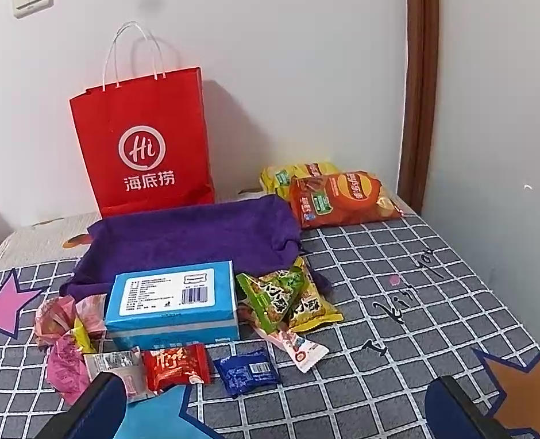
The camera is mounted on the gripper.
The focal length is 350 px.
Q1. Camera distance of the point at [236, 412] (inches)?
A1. The distance from the camera to the point at [236, 412] is 12 in.

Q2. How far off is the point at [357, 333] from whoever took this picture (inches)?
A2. Relative to the camera, the point at [357, 333] sits at a depth of 16 in.

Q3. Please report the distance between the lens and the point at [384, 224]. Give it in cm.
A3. Measured from the camera, the point at [384, 224] is 62 cm away.

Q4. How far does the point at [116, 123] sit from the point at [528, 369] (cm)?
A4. The 3D distance between the point at [528, 369] and the point at [116, 123] comes to 71 cm.

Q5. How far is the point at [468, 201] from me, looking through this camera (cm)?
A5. The point at [468, 201] sits 66 cm from the camera.

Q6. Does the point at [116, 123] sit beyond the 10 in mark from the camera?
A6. yes

